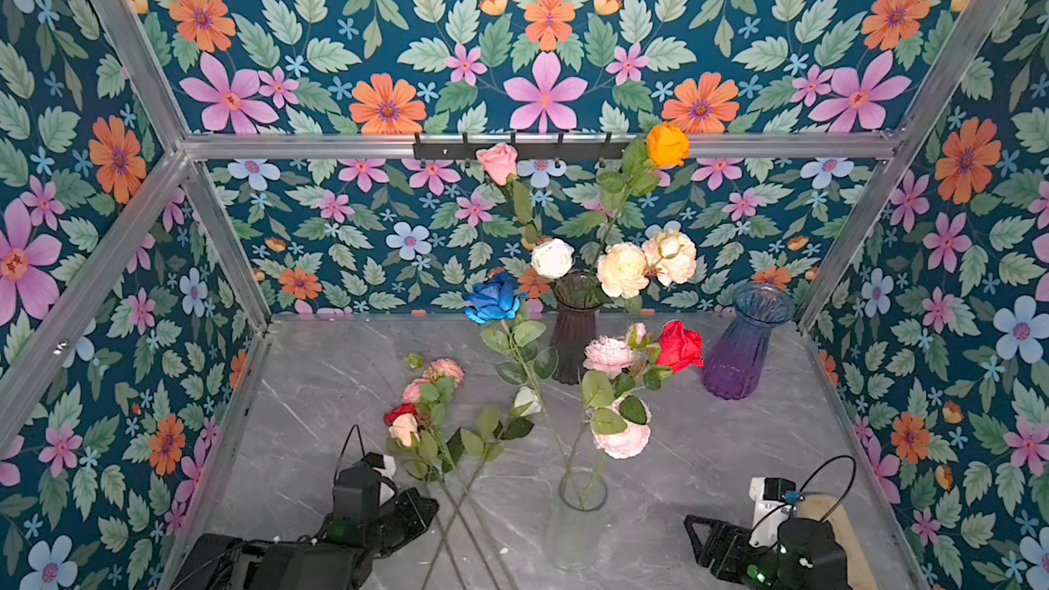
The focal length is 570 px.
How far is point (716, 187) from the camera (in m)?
1.02
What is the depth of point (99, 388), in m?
0.79
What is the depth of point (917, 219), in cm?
93.8
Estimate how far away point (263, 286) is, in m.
1.19
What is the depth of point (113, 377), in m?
0.81
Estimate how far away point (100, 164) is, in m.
0.79
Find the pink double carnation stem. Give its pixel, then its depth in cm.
(619, 421), 64.0 cm
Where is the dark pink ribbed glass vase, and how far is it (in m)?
(575, 296), 0.930 m
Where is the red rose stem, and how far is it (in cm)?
(680, 348), 59.5 cm
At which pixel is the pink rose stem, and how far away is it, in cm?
(498, 161), 84.5 cm
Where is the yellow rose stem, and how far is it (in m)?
(667, 144), 0.861 m
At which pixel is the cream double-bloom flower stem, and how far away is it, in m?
(625, 268), 0.776 m
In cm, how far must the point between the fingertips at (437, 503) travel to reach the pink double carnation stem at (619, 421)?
41.6
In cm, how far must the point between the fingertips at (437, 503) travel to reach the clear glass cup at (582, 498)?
26.6
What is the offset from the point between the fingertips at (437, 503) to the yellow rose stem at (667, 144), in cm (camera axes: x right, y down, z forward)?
35.7, -56.1, -7.8
